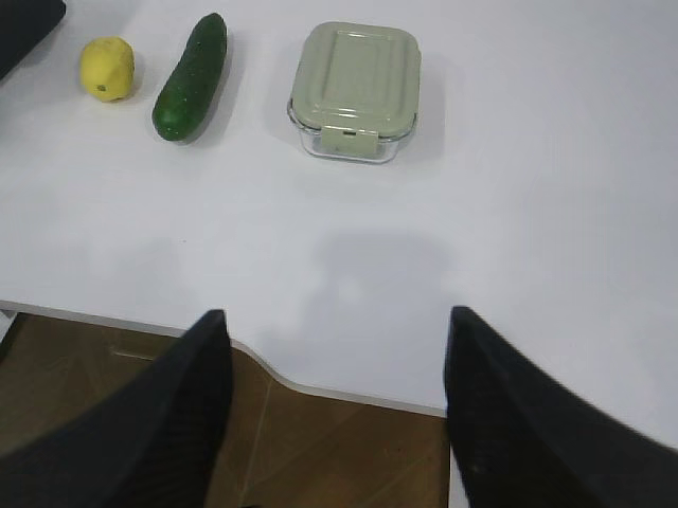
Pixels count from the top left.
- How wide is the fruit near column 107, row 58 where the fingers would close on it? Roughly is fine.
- 45 millimeters
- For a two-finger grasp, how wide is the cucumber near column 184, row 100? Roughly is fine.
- 42 millimeters
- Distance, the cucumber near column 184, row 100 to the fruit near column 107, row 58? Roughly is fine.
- 91 millimeters
